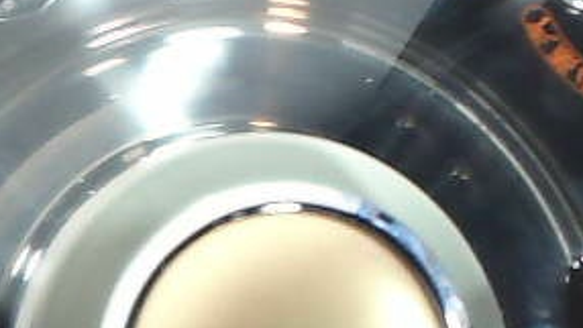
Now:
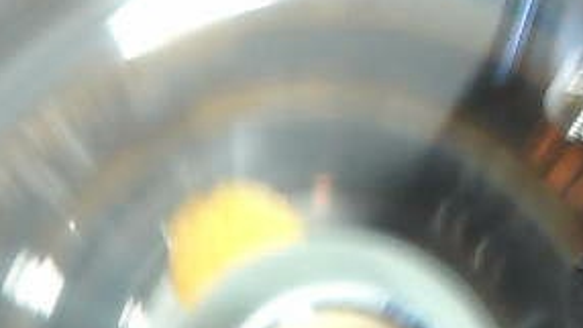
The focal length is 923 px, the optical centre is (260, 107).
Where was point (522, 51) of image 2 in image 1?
out of view
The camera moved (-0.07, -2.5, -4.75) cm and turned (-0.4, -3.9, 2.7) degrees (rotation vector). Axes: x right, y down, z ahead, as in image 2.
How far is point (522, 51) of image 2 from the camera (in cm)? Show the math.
Same point in image 1: out of view, so can't triangulate
Estimated depth ≈ 24.4 cm
